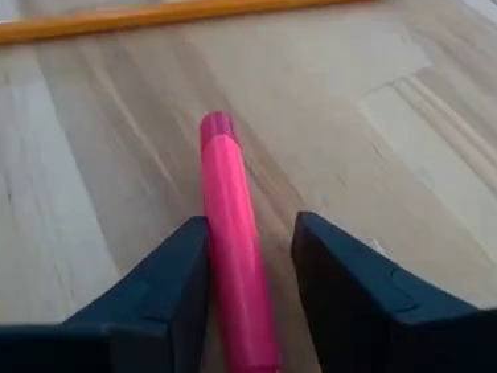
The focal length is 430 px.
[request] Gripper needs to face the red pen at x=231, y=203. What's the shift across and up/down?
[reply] 0.6 cm left, 1.1 cm up
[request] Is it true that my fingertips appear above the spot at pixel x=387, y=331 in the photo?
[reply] yes
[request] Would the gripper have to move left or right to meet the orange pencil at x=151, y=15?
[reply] left
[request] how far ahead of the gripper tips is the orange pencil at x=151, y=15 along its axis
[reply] 5.3 cm
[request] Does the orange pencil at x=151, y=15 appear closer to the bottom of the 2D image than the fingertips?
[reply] no
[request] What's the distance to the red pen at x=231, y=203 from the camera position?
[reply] 10.0 cm
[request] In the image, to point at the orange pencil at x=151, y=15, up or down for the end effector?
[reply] up
